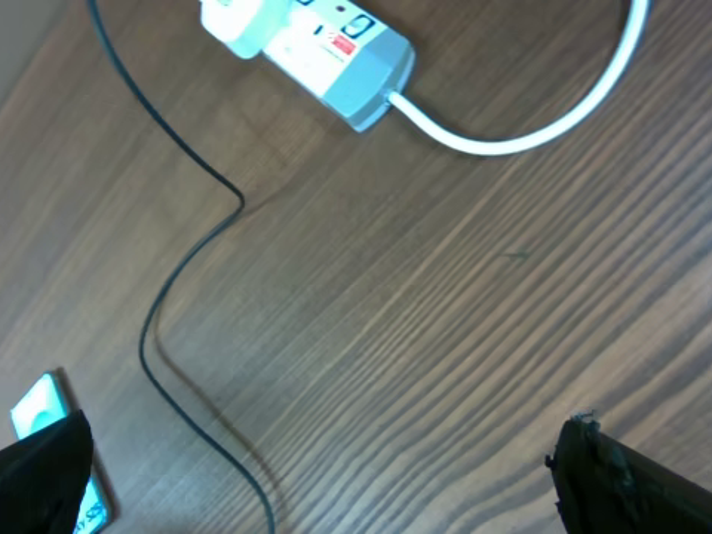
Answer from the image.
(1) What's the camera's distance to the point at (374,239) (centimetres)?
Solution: About 32.2 centimetres from the camera.
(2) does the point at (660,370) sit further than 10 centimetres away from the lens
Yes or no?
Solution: Yes.
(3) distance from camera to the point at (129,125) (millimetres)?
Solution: 438 millimetres.
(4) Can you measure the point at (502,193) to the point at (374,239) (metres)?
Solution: 0.084 metres
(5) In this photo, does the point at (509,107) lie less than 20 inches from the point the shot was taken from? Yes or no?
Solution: Yes.
